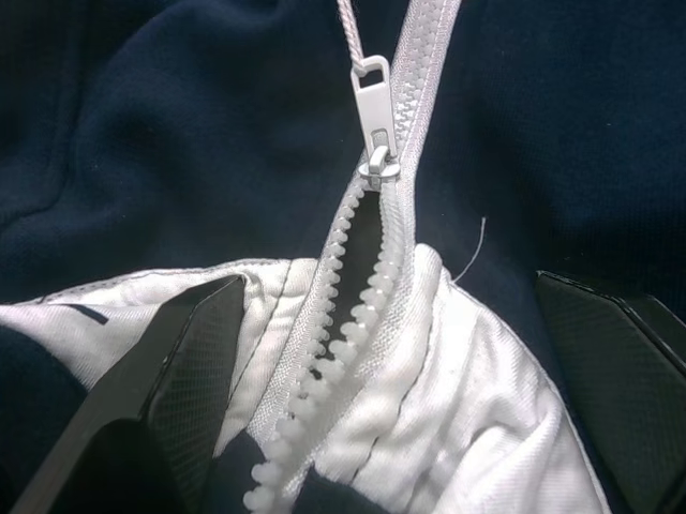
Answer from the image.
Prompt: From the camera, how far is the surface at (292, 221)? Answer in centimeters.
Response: around 10.5 cm

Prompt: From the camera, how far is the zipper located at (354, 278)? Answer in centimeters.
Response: around 9.3 cm

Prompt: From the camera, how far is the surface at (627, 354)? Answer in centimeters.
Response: around 7.2 cm

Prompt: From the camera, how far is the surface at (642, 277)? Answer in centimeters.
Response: around 9.2 cm

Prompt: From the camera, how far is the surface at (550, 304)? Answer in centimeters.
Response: around 9.4 cm

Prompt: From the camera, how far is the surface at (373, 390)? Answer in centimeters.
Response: around 8.1 cm

